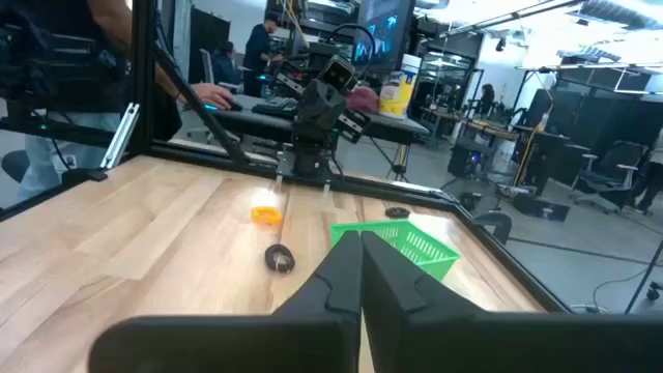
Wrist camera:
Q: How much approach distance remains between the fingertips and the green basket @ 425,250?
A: 33.8 cm
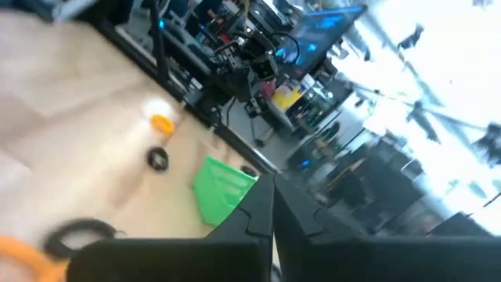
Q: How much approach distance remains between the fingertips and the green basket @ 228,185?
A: 36.2 cm
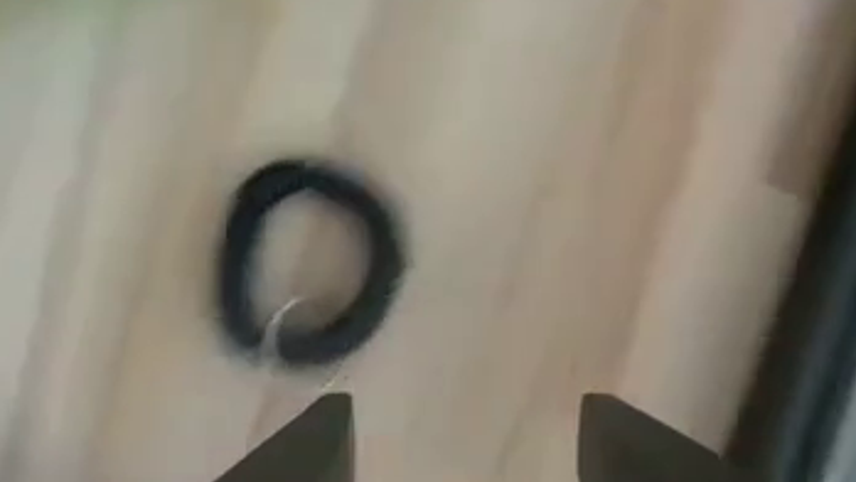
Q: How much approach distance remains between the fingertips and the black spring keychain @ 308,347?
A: 8.5 cm
